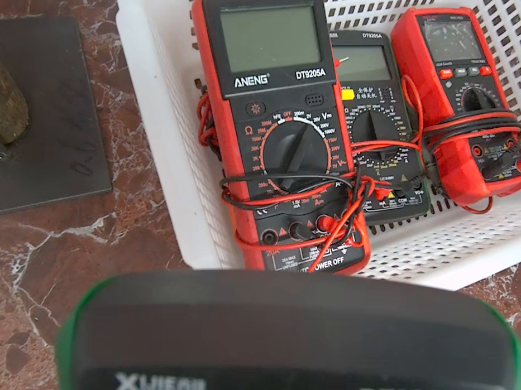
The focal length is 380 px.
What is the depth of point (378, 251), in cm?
32.3
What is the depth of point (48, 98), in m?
0.293
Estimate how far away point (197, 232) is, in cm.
20.2
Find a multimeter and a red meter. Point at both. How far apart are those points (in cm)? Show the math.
Multimeter: pixel (385, 133), depth ≈ 32.2 cm
Red meter: pixel (474, 133), depth ≈ 30.9 cm
Offset in the image plane ≈ 7.0 cm
Depth offset = 32.2 - 30.9 = 1.3 cm
Straight-line distance = √(offset in the image plane² + depth offset²) = √(7.0² + 1.3²) = 7.1 cm
